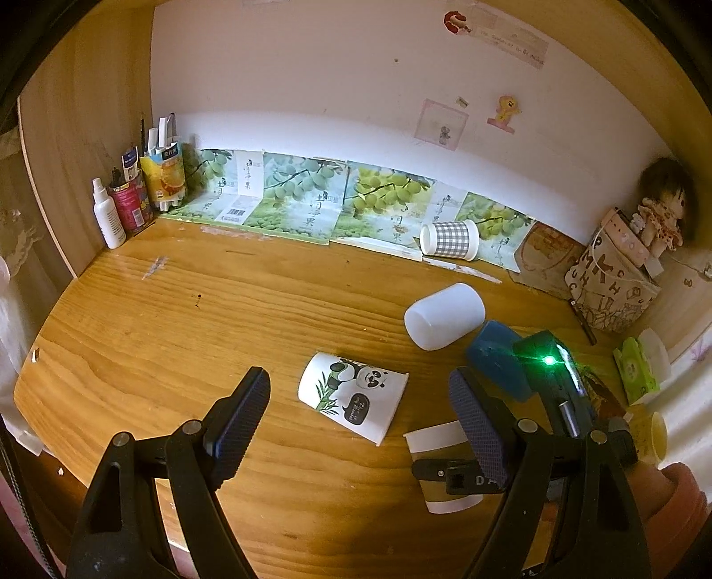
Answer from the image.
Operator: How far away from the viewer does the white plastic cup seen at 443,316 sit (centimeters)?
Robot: Looks like 30 centimeters.
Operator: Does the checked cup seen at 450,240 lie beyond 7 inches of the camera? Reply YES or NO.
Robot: YES
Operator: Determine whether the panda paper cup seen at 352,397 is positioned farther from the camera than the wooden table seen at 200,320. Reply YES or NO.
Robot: NO
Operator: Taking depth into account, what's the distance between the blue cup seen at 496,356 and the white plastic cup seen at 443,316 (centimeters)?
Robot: Roughly 8 centimeters.
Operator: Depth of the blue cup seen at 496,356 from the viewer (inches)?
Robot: The depth is 11 inches.
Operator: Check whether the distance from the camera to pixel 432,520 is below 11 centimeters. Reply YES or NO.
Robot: NO
